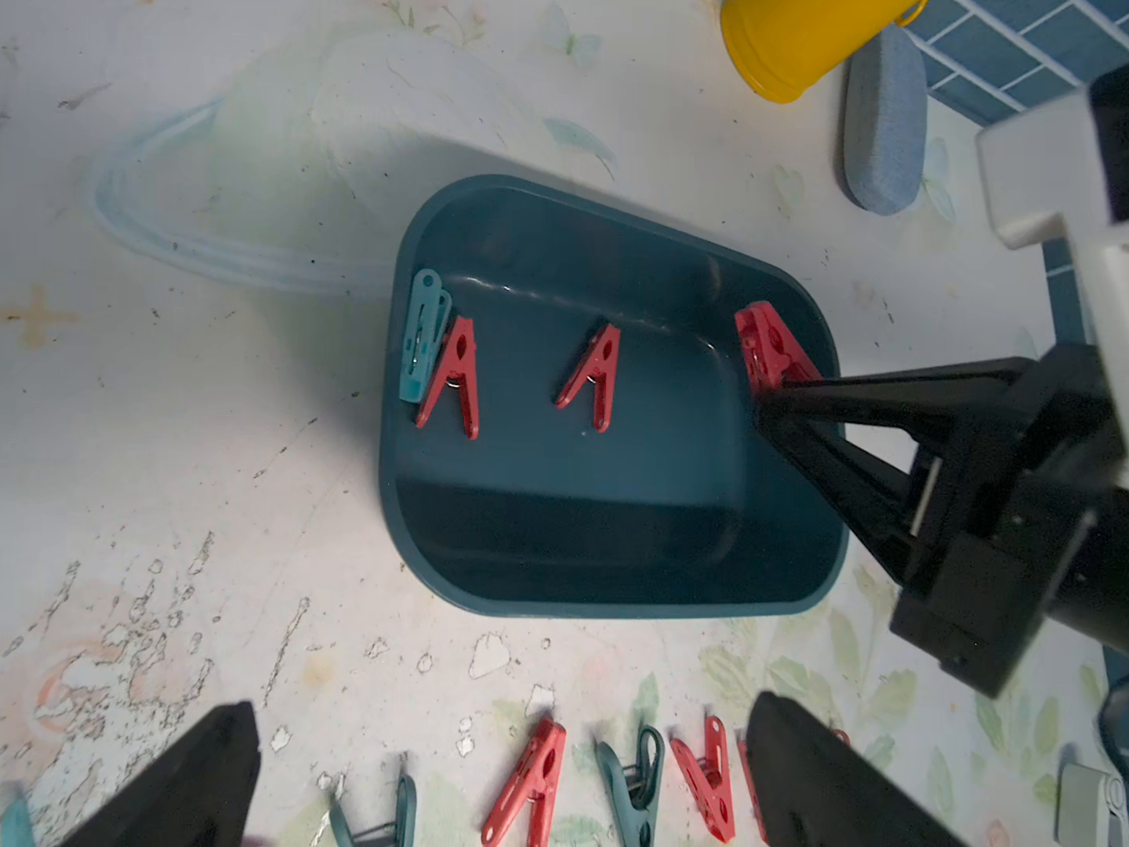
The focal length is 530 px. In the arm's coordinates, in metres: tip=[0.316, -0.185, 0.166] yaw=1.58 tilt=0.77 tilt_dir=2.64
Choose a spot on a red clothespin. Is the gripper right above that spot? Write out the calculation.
Red clothespin: at (536, 776)
Spot straight below the gripper: (352, 590)
Offset right in the picture ≈ 0.083 m
Offset up in the picture ≈ -0.080 m
Picture right, in the arm's axes = (cos(yaw), sin(yaw)) = (cos(1.58), sin(1.58)) = (-0.009, 1.000)
Picture up, in the arm's axes = (-sin(yaw), cos(yaw)) = (-1.000, -0.009)
Move = offset right × picture right + offset up × picture up = 0.083 × (-0.009, 1.000) + (-0.080) × (-1.000, -0.009) = (0.079, 0.084) m
Goal = tip + move = (0.316, -0.185) + (0.079, 0.084) = (0.395, -0.101) m
Distance to move = √(0.079² + 0.084²) = 0.115 m
Lined up (within 0.02 m)? 0.115 ≥ 0.02, so no
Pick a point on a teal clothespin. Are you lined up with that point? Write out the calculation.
Teal clothespin: at (636, 796)
Spot straight below the gripper: (352, 590)
Offset right in the picture ≈ 0.143 m
Offset up in the picture ≈ -0.101 m
Picture right, in the arm's axes = (cos(yaw), sin(yaw)) = (cos(1.58), sin(1.58)) = (-0.009, 1.000)
Picture up, in the arm's axes = (-sin(yaw), cos(yaw)) = (-1.000, -0.009)
Move = offset right × picture right + offset up × picture up = 0.143 × (-0.009, 1.000) + (-0.101) × (-1.000, -0.009) = (0.100, 0.144) m
Goal = tip + move = (0.316, -0.185) + (0.100, 0.144) = (0.416, -0.041) m
Distance to move = √(0.100² + 0.144²) = 0.175 m
Lined up (within 0.02 m)? 0.175 ≥ 0.02, so no
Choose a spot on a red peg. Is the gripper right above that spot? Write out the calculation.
Red peg: at (599, 365)
Spot straight below the gripper: (352, 590)
Offset right in the picture ≈ 0.123 m
Offset up in the picture ≈ 0.104 m
Picture right, in the arm's axes = (cos(yaw), sin(yaw)) = (cos(1.58), sin(1.58)) = (-0.009, 1.000)
Picture up, in the arm's axes = (-sin(yaw), cos(yaw)) = (-1.000, -0.009)
Move = offset right × picture right + offset up × picture up = 0.123 × (-0.009, 1.000) + 0.104 × (-1.000, -0.009) = (-0.105, 0.122) m
Goal = tip + move = (0.316, -0.185) + (-0.105, 0.122) = (0.211, -0.063) m
Distance to move = √((-0.105)² + 0.122²) = 0.161 m
Lined up (within 0.02 m)? 0.161 ≥ 0.02, so no
